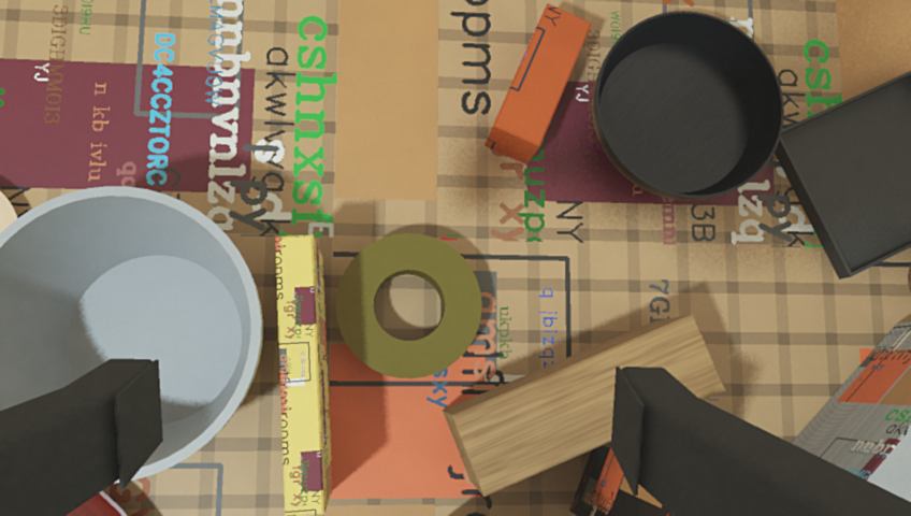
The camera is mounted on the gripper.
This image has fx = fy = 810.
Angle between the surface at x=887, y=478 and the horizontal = 0°
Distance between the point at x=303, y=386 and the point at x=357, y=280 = 66 mm
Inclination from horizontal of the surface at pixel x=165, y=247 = 72°
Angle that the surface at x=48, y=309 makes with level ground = 73°
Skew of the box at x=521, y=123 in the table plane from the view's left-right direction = 67°
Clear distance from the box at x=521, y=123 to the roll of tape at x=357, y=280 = 55 mm
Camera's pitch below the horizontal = 80°
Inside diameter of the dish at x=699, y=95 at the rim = 89 mm
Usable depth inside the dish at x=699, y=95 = 21 mm
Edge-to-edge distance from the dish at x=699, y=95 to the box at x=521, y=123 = 12 mm
